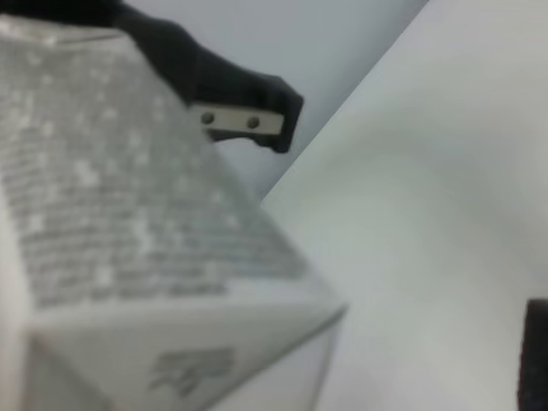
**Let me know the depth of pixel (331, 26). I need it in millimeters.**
Approximately 697mm

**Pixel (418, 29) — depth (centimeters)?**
Approximately 77.4cm

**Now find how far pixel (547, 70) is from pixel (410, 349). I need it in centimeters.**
Approximately 24.4cm

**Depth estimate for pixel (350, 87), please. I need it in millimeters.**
Approximately 753mm

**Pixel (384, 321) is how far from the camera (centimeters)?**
Approximately 55.3cm

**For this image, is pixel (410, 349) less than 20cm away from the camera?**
No

